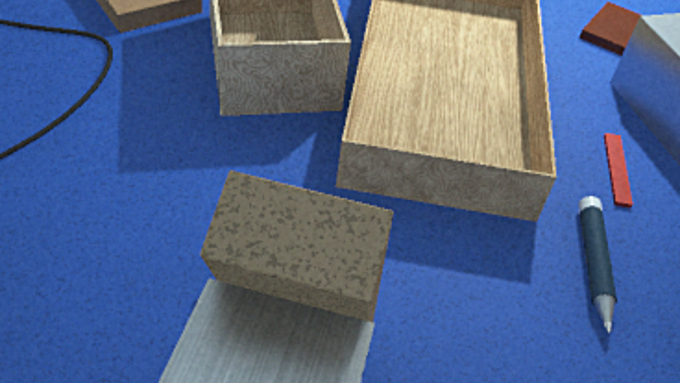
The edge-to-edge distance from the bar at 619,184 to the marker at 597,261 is 18 mm.
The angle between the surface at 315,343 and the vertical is 90°.
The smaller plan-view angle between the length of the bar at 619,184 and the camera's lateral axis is 81°.
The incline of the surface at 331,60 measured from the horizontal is 90°.
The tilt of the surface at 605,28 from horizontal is 2°.
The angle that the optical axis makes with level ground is 46°.
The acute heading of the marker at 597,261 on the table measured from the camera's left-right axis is 82°.
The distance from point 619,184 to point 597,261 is 97 mm.
